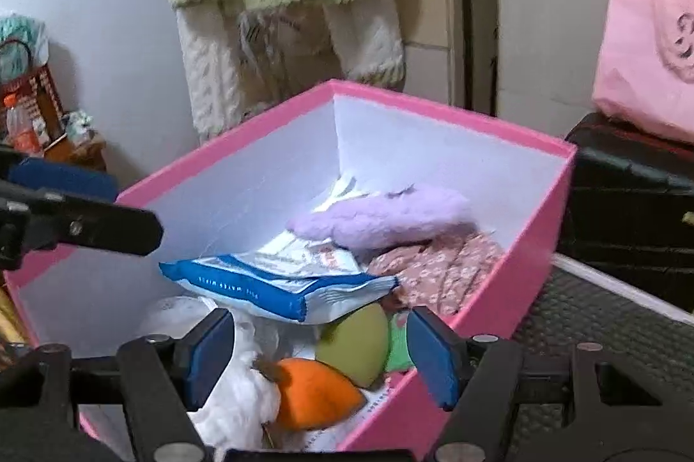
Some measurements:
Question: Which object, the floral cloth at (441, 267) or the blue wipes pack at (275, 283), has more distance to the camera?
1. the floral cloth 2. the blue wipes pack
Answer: 1

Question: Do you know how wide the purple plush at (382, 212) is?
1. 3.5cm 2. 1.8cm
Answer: 1

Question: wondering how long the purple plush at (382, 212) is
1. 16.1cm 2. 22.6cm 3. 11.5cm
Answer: 3

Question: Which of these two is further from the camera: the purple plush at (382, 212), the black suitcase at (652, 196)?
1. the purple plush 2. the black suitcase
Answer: 2

